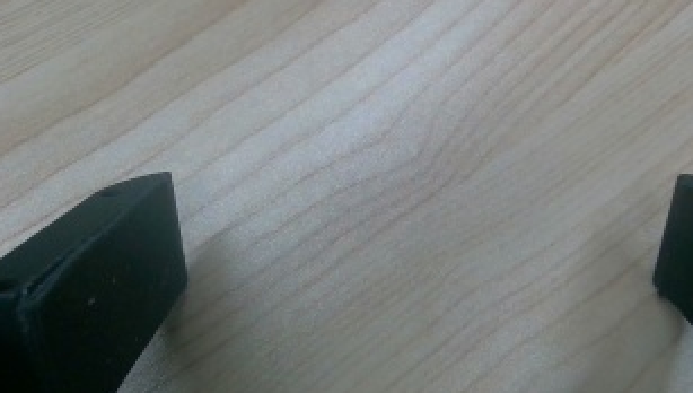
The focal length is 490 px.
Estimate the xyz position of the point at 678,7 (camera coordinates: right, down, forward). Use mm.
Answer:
(97, -55, 136)

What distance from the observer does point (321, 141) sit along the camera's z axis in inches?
4.87

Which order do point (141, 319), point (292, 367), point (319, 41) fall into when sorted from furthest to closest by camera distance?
point (319, 41)
point (292, 367)
point (141, 319)

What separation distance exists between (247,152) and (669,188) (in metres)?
0.104

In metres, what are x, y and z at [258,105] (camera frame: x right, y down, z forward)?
(-0.023, -0.024, 0.129)

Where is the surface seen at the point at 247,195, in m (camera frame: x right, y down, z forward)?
(-0.024, 0.000, 0.119)

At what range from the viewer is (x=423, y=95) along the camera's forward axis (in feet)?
0.418

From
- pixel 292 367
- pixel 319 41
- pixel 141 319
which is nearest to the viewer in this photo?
pixel 141 319

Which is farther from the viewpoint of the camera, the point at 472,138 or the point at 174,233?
the point at 472,138

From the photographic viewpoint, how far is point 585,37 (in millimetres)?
133

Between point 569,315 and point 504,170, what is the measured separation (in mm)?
37

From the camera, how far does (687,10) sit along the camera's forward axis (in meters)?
0.135

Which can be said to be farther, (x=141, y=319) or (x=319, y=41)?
(x=319, y=41)

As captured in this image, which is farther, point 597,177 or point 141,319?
point 597,177

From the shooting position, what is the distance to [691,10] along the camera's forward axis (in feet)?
0.443

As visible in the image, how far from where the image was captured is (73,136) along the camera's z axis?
12.8cm

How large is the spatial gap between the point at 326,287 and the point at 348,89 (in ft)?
0.174

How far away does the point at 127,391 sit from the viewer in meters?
0.103

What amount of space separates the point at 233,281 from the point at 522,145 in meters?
0.077

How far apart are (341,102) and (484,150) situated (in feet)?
0.126

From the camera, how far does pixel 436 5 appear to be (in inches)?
5.50

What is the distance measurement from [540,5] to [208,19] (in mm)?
96

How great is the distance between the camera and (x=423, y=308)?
106 millimetres
